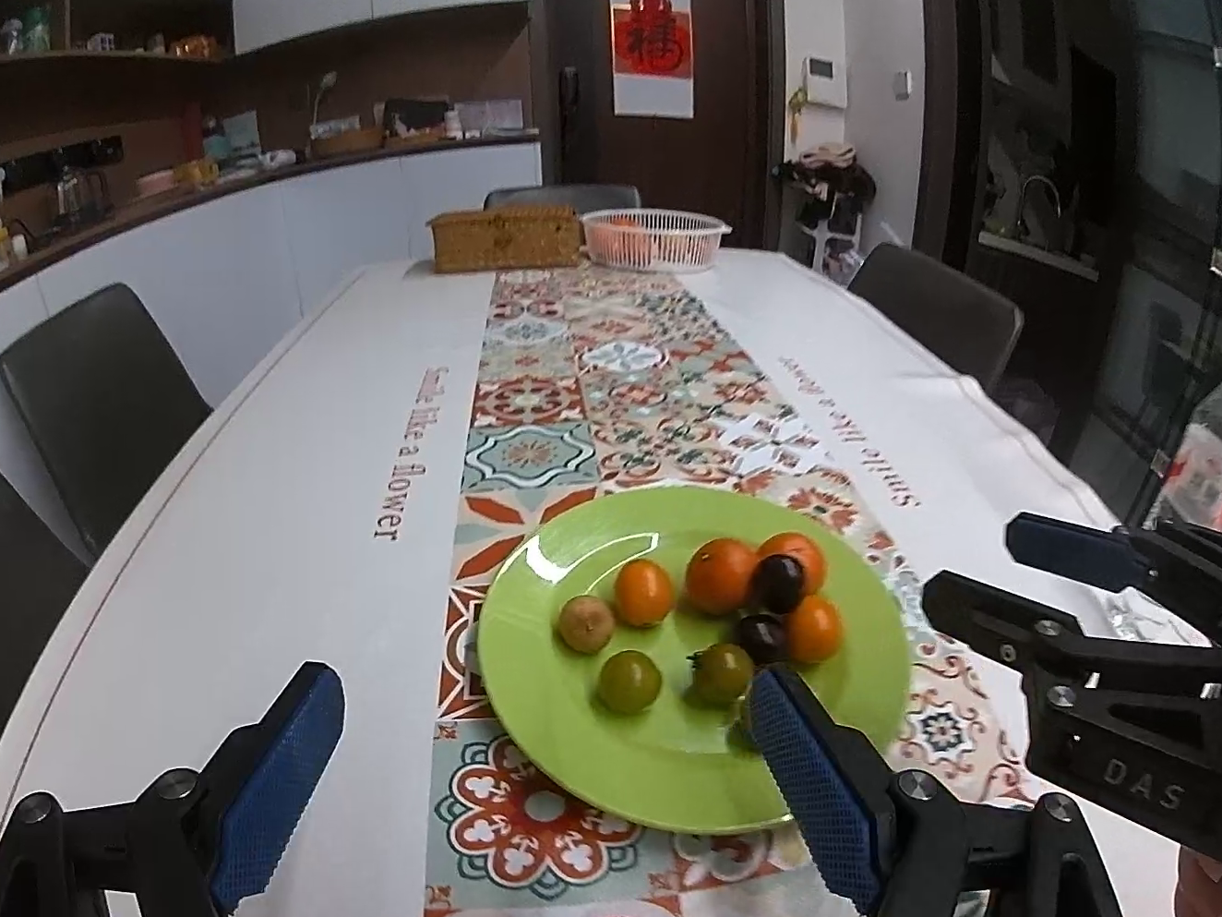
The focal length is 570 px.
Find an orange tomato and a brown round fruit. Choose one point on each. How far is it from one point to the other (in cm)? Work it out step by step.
Orange tomato: pixel (642, 585), depth ≈ 27.5 cm
Brown round fruit: pixel (586, 622), depth ≈ 25.9 cm
Difference in the image plane ≈ 3.2 cm
Depth difference = 27.5 − 25.9 = 1.6 cm
Total distance = √(difference in the image plane² + depth difference²) = √(3.2² + 1.6²) = 3.6 cm
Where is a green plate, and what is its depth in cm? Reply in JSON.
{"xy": [663, 768], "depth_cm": 21.3}
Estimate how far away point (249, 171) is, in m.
1.508
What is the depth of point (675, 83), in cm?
173.7
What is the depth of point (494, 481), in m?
0.400
